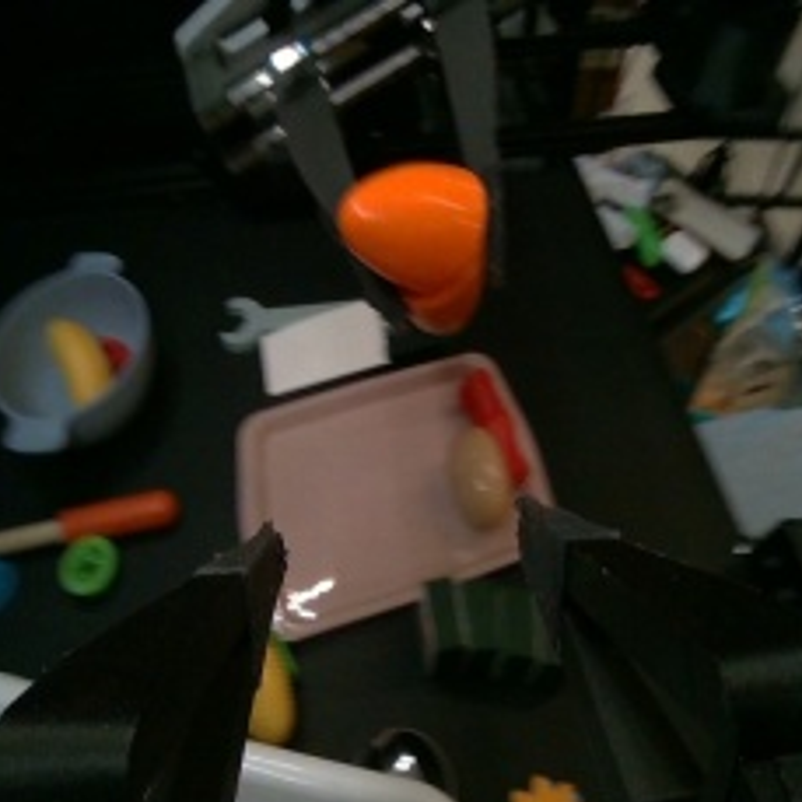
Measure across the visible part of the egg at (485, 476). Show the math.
Real size: about 4.0 cm
Edges: (452, 487), (505, 470)
Apparent size = sqrt((505 - 452)^2 + (487 - 470)^2) = 56 px
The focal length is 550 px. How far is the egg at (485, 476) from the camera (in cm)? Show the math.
Depth = focal length * real size / apparent size = 550 * 4.0 / 56 = 39.3 cm
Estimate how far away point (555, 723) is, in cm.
35.0
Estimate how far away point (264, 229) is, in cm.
55.3
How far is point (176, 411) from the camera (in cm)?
45.2
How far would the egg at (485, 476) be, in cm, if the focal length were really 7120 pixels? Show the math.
Depth = focal length * real size / apparent size = 7120 * 4.0 / 56 = 508.6 cm
